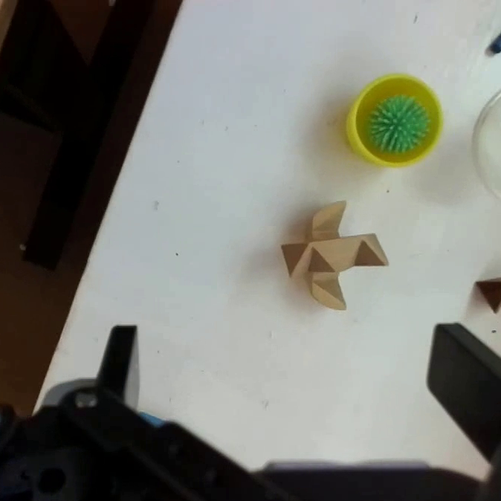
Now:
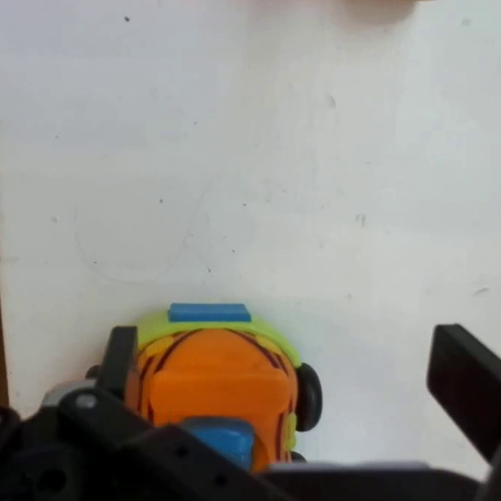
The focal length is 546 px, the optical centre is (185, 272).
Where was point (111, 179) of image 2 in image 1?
[133, 329]
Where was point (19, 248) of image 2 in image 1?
[69, 346]
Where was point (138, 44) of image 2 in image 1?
[175, 268]
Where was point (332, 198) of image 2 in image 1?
[249, 384]
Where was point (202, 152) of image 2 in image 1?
[187, 333]
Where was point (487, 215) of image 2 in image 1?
[334, 428]
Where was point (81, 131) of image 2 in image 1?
[128, 298]
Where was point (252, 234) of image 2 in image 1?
[198, 387]
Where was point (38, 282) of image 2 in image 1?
[70, 368]
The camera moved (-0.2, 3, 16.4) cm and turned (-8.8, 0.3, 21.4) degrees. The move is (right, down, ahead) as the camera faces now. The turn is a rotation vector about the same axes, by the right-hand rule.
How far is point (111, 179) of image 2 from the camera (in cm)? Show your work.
In image 1: (133, 329)
Lens distortion: small
With the camera's turn undone = (133, 329) rotated by (8.8, -0.3, -21.4) degrees = (139, 262)
Parallax in y = 262 - 179 = 83 px
Pixels from centre = 262 - 272 = -10 px
Depth = (focal length · move down - pixels from centre · move ahead) / parallax = (546 · 3 - (-10) · 16.4) / 83 = (1638 - (-164)) / 83 = 1802 / 83 = 21.7 cm
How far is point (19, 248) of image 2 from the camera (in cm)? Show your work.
In image 1: (69, 346)
Lens distortion: small
With the camera's turn undone = (69, 346) rotated by (8.8, -0.3, -21.4) degrees = (87, 301)
Parallax in x = 87 - 19 = 68 px
Pixels from centre = 87 - 185 = -98 px
Depth = (focal length · move right - pixels from centre · move ahead) / parallax = (546 · (-0.2) - (-98) · 16.4) / 68 = (-109.2 - (-1607.2)) / 68 = 1498 / 68 = 22.0 cm
